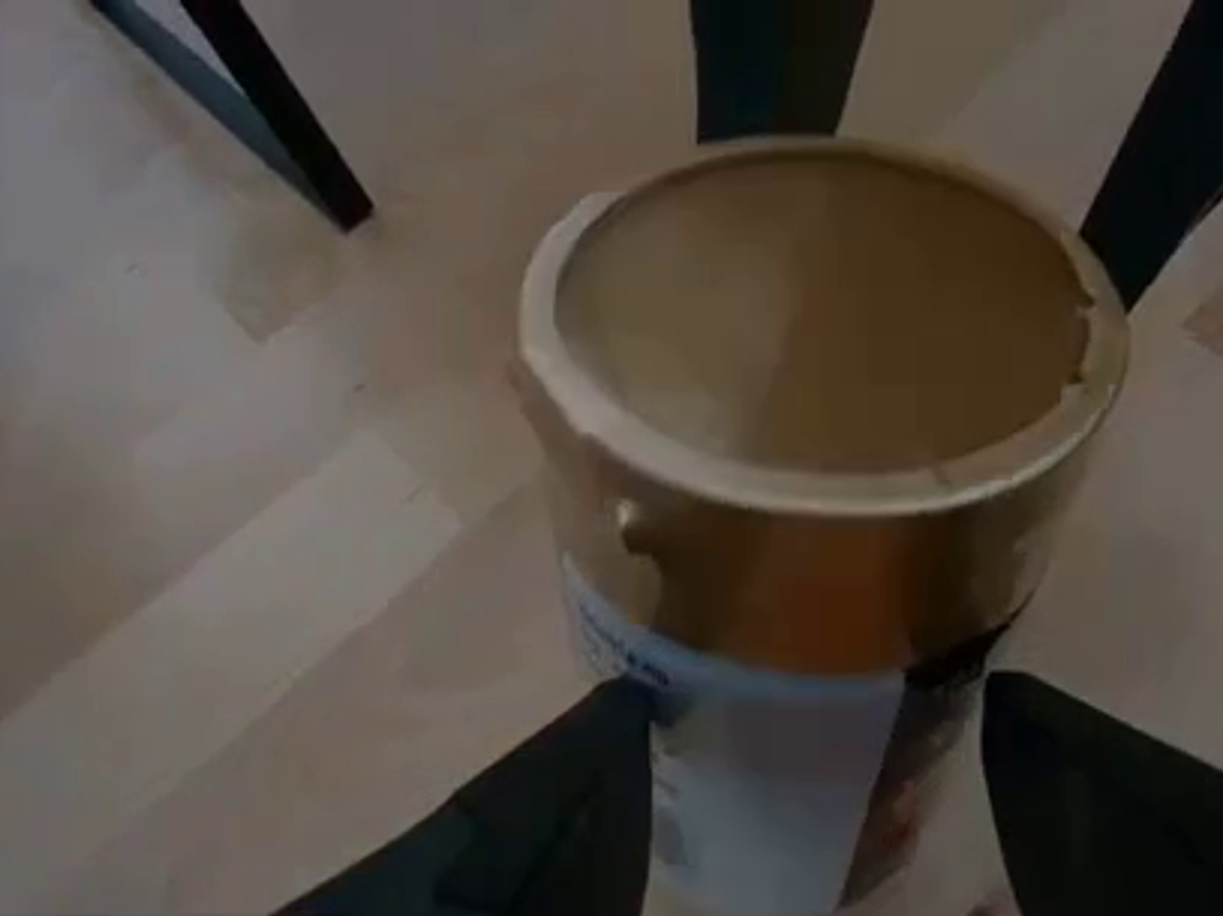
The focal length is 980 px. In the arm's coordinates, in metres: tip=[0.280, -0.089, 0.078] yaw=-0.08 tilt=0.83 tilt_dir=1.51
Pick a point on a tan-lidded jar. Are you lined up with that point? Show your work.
Tan-lidded jar: at (809, 349)
Going straight down, the gripper lands at: (821, 720)
Gap right in the image ≈ -0.002 m
Gap up in the image ≈ 0.020 m
Image right, in the arm's axes = (cos(yaw), sin(yaw)) = (cos(-0.08), sin(-0.08)) = (0.997, -0.080)
Image up, in the arm's axes = (-sin(yaw), cos(yaw)) = (0.080, 0.997)
Move = gap right × image right + gap up × image up = -0.002 × (0.997, -0.080) + 0.020 × (0.080, 0.997) = (0.000, 0.020) m
Target = tip + move = (0.280, -0.089) + (0.000, 0.020) = (0.280, -0.069) m
Length of the move = √(0.000² + 0.020²) = 0.02000 m
Lined up (within 0.02 m)? 0.02000 ≥ 0.02, so no
